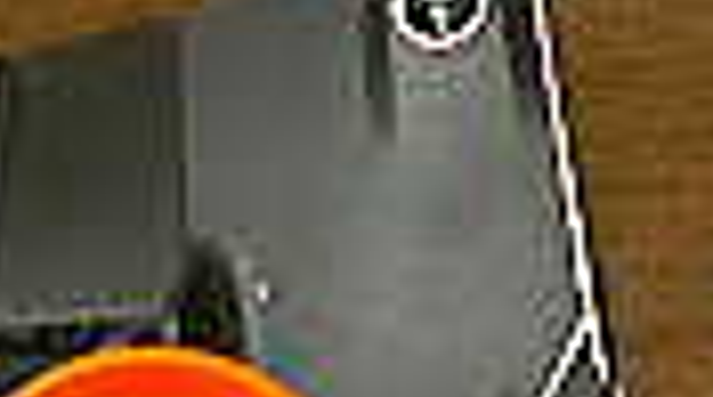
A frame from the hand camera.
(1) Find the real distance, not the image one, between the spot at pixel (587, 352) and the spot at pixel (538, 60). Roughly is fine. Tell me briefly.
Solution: ~165 mm
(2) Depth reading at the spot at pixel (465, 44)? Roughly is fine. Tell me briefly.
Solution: The depth is 448 mm.
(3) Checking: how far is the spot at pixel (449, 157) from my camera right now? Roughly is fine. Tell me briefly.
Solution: About 436 mm.
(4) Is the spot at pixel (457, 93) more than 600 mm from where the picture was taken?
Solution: No
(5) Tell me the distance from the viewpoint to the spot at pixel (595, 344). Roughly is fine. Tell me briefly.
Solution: Approximately 400 mm.
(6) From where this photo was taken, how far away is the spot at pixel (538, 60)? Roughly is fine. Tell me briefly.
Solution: Its depth is about 443 mm.
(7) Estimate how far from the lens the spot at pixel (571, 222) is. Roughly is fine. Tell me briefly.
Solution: The spot at pixel (571, 222) sits about 417 mm away.
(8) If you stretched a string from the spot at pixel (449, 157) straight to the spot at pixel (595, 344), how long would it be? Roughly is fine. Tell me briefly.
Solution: The distance is about 126 mm.
